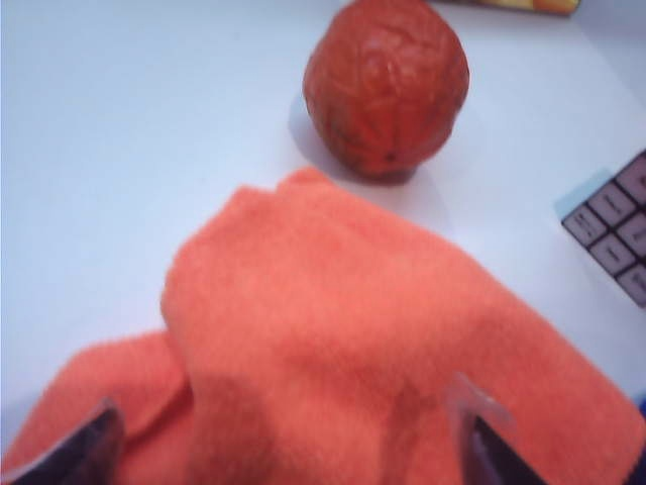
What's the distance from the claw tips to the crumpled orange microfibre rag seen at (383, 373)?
About 0.039m straight-line.
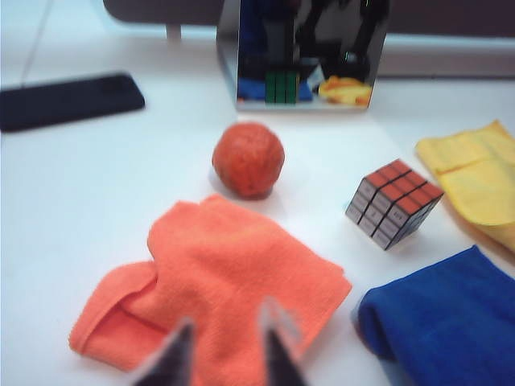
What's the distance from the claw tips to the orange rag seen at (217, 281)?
About 0.170m straight-line.
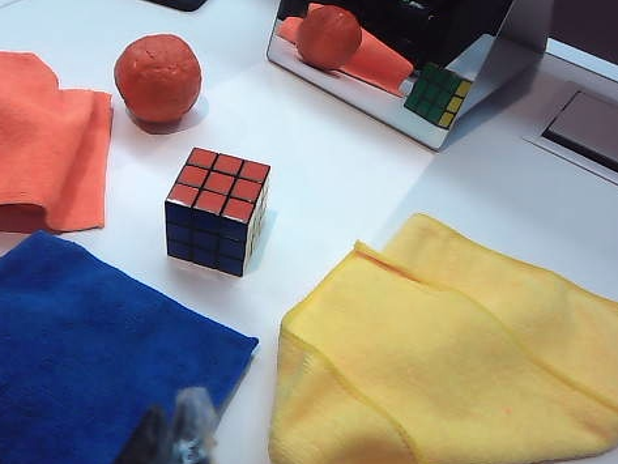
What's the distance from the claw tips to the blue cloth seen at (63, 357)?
About 0.262m straight-line.
